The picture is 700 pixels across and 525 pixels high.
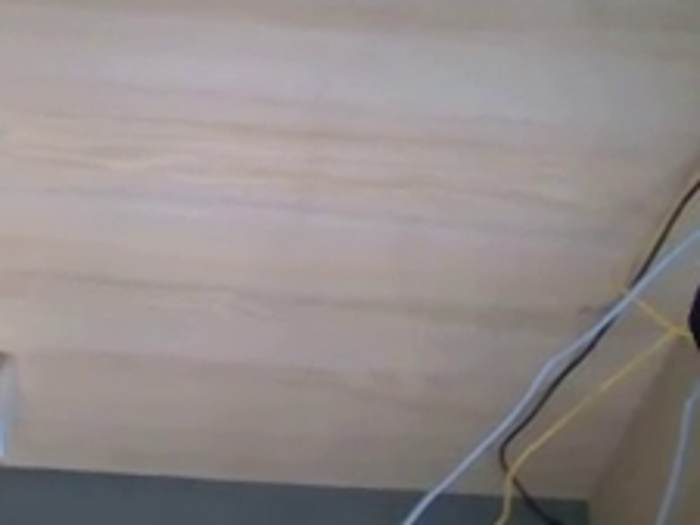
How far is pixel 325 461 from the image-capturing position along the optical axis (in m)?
1.282

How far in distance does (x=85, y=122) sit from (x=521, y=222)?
1.412 feet

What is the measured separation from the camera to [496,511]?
1.320m

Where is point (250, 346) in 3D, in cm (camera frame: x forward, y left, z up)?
(113.6, 10.7, -9.5)

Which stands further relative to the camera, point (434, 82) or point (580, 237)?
point (580, 237)

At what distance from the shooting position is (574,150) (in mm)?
998

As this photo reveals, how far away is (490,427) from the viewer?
4.136ft

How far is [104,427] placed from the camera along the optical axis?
3.963 ft

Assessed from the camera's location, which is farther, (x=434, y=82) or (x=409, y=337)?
(x=409, y=337)

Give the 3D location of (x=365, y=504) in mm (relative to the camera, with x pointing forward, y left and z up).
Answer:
(1297, -21, -306)

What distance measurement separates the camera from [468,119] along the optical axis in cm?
96.6

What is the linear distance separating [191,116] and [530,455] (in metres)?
0.628

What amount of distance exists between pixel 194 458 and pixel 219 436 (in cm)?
5.3

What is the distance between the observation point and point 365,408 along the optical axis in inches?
48.10

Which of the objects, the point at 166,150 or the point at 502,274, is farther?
the point at 502,274

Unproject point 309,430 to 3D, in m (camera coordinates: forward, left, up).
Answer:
(1.236, 0.046, -0.203)

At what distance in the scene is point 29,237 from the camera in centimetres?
100.3

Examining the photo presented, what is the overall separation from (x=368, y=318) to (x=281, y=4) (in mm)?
377

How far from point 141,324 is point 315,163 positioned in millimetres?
273

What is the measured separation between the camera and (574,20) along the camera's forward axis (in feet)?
2.988

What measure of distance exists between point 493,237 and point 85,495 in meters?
0.590
